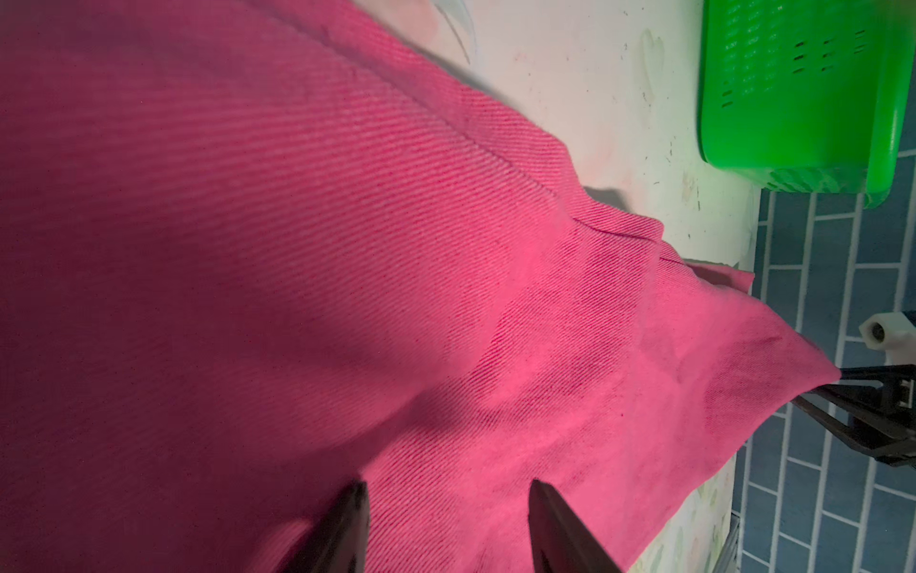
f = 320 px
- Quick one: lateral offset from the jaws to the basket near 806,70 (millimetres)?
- Estimate: 236 millimetres to the right.
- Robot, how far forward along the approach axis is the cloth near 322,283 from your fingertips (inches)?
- Around 0.3 inches forward.
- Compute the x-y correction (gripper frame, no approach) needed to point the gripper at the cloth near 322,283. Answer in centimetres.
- Move 3.0 centimetres to the left and 5.8 centimetres up.
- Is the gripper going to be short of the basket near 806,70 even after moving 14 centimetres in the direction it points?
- Yes.
